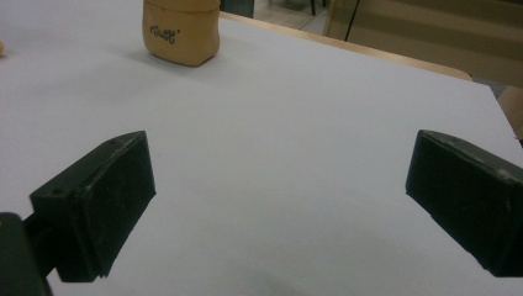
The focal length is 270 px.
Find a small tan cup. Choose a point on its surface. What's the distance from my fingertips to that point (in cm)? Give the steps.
Where the fingertips would meet: at (282, 163), depth ≈ 11.2 cm
Small tan cup: at (180, 21), depth ≈ 26.8 cm
Ahead = object depth - fingertip depth = 26.8 - 11.2 = 15.6 cm
Right of the fingertips ≈ -8.9 cm
Down from the fingertips ≈ -13.3 cm
Straight-line distance = √(ahead² + right² + down²) = √(15.6² + (-8.9)² + (-13.3)²) = 22.3 cm
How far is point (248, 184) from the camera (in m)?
0.183
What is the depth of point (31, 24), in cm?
34.5
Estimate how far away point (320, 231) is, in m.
0.160
